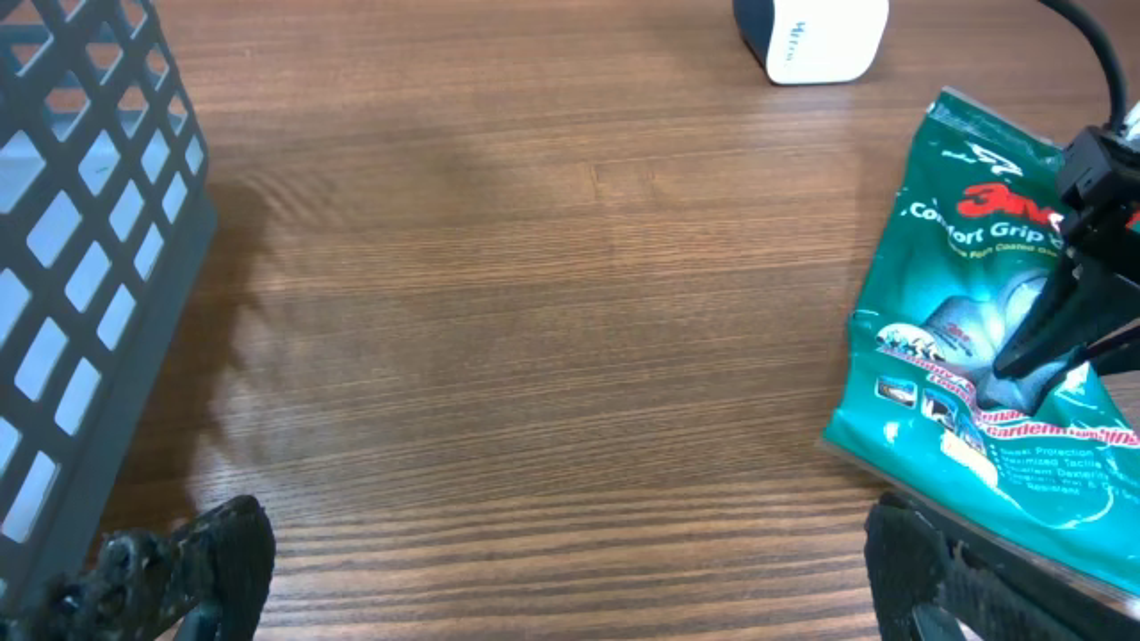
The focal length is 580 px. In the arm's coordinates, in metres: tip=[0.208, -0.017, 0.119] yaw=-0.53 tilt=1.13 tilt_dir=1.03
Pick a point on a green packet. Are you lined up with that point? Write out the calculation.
Green packet: pixel (1035, 474)
Going straight down, the gripper lands: below the picture
Gap right in the picture: about 0.193 m
Gap up in the picture: about 0.064 m
Picture right, in the arm's axes = (cos(yaw), sin(yaw)) = (cos(-0.53), sin(-0.53)) = (0.863, -0.506)
Picture up, in the arm's axes = (-sin(yaw), cos(yaw)) = (0.506, 0.863)
Move = gap right * picture right + gap up * picture up = 0.193 * (0.863, -0.506) + 0.064 * (0.506, 0.863) = (0.199, -0.042) m
Goal = tip + move = (0.208, -0.017) + (0.199, -0.042) = (0.407, -0.059) m
Length of the move = sqrt(0.199^2 + (-0.042)^2) = 0.203 m
Lined up (within 0.02 m)? 0.203 >= 0.02, so no
